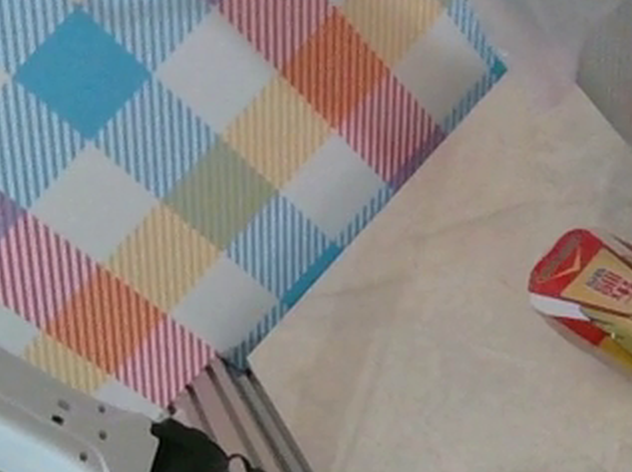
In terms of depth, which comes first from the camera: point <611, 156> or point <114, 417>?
That would be point <114, 417>.
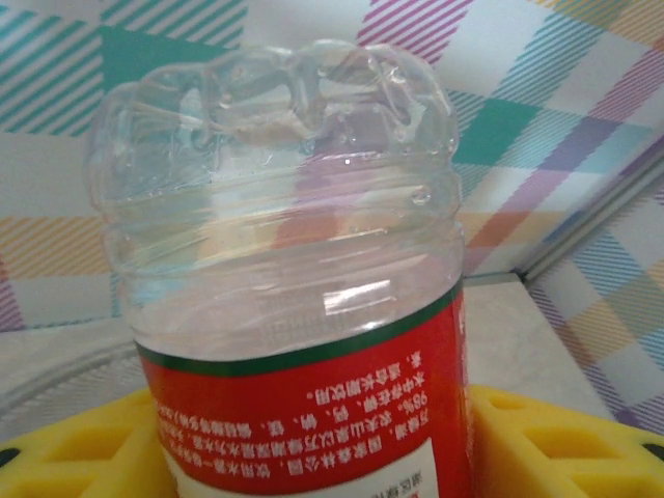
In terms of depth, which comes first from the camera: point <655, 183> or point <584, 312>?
That would be point <655, 183>.
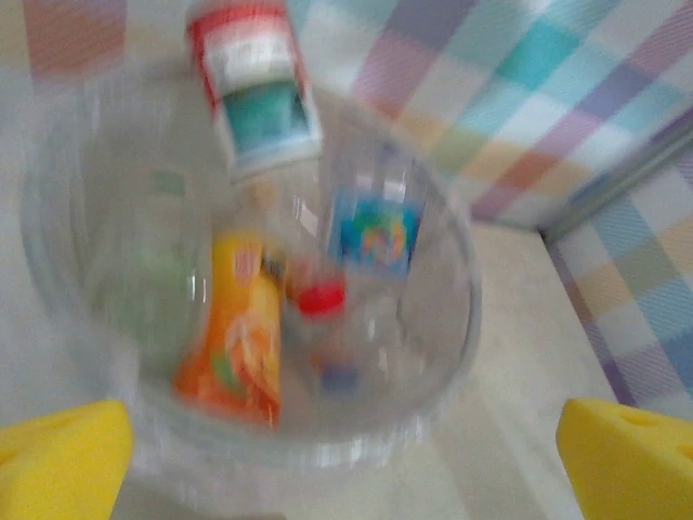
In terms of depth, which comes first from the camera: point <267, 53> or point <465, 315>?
That would be point <267, 53>.
